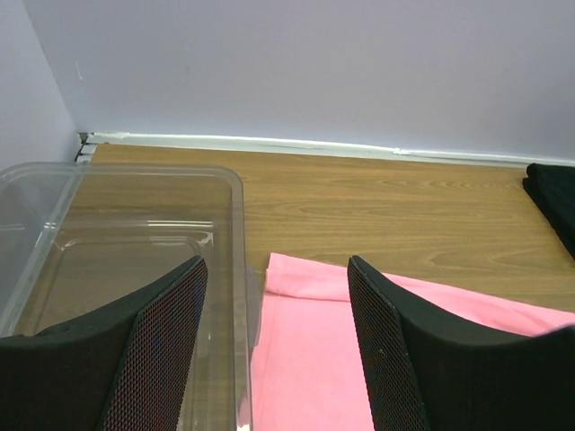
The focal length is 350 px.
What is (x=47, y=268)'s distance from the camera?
1.493 ft

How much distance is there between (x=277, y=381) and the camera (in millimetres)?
401

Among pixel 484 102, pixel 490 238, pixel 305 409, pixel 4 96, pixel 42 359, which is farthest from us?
pixel 484 102

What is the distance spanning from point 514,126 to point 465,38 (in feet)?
0.79

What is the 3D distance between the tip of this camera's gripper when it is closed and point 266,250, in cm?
36.9

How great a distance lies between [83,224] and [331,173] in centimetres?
40.9

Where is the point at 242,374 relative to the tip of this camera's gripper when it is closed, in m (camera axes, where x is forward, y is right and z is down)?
(0.187, -0.040, 0.132)

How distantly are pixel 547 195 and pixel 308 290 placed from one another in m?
0.50

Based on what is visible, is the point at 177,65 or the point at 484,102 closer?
the point at 177,65

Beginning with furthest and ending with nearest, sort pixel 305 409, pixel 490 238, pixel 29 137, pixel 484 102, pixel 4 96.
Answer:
pixel 484 102, pixel 490 238, pixel 29 137, pixel 4 96, pixel 305 409

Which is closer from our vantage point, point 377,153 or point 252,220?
point 252,220

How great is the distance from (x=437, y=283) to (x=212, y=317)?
32.6 centimetres

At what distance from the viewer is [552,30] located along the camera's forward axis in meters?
0.57

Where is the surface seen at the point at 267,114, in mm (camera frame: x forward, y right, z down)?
(651, -42, -197)

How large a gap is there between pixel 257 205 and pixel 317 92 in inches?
9.18

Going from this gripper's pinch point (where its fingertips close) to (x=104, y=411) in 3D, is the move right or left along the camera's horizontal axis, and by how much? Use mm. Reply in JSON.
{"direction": "left", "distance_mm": 32}

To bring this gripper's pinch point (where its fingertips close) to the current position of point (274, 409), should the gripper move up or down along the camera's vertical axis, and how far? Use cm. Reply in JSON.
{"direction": "down", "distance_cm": 19.0}

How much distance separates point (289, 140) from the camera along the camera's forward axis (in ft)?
2.27

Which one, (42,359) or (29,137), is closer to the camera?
(42,359)

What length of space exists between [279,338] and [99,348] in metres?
0.39

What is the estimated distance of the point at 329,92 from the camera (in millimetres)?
625

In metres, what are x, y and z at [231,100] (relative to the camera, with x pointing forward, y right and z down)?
(0.625, -0.105, -0.215)

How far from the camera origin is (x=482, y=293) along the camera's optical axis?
0.52 m

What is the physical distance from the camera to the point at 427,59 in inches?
23.24

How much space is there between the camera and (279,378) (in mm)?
404

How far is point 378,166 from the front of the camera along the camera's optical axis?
2.211ft

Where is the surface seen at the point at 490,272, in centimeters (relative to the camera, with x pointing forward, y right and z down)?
(54.2, 31.1, 8.1)
